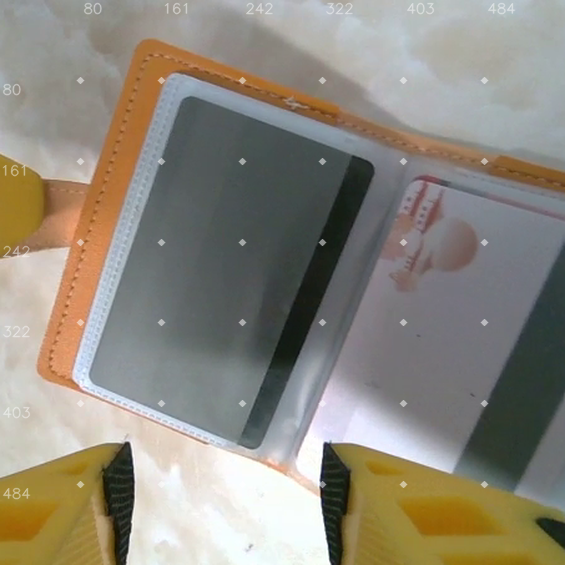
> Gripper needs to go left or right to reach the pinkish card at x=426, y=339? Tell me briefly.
I'm going with right.
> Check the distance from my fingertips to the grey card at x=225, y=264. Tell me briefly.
The fingertips are 2.2 inches from the grey card at x=225, y=264.
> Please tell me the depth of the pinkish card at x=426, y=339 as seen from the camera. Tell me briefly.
Roughly 4.7 inches from the viewpoint.
